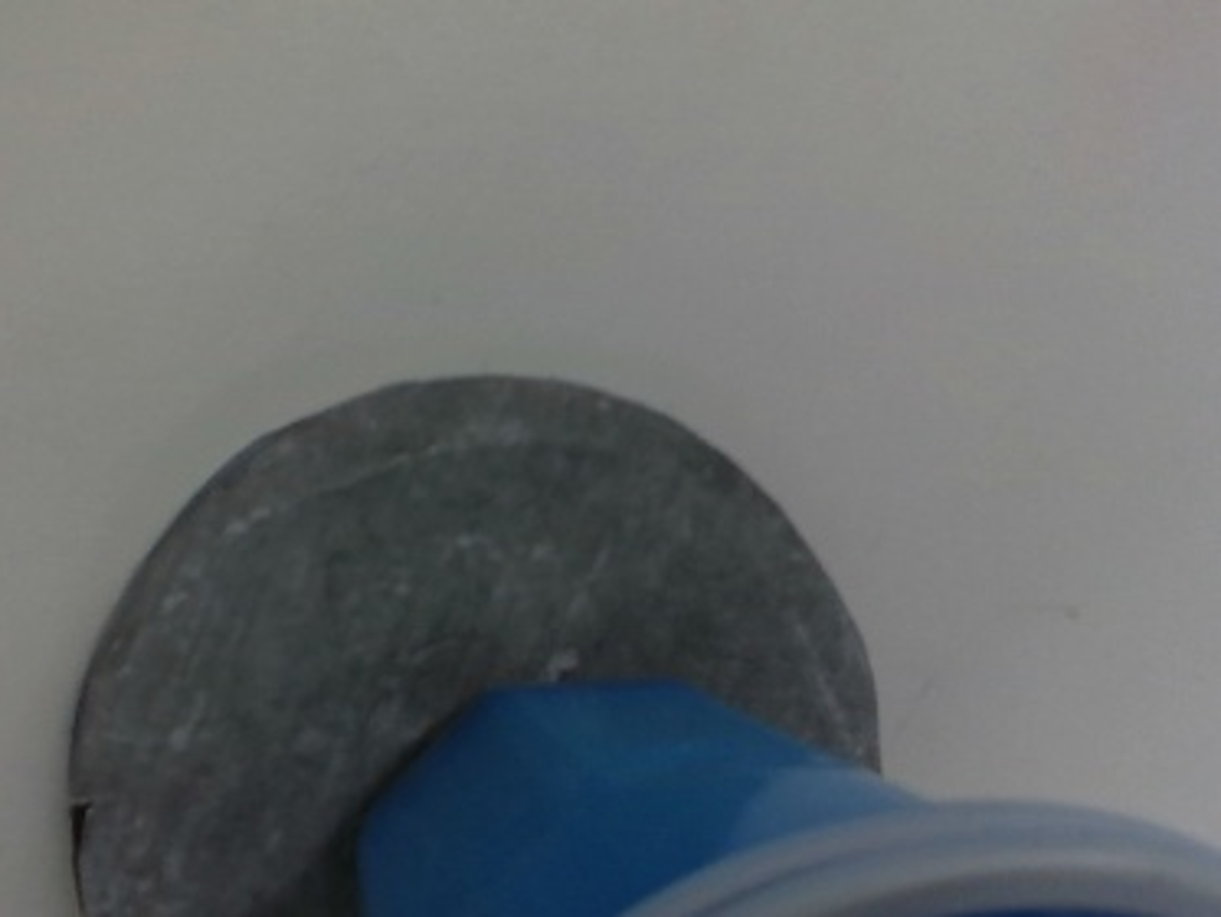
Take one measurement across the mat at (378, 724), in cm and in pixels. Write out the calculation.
True span ≈ 8.6 cm
Endpoints: (80, 915), (756, 484)
Span in the image = √((756 - 80)² + (915 - 484)²) = 802 px
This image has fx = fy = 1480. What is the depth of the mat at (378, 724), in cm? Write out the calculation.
Distance = focal length × true span / span in the image = 1480 × 8.6 / 802 = 15.9 cm
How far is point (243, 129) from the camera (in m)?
0.153
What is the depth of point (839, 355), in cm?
16.6
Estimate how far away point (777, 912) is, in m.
0.146
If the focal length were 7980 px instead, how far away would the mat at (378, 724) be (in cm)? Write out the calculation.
Distance = focal length × true span / span in the image = 7980 × 8.6 / 802 = 85.6 cm
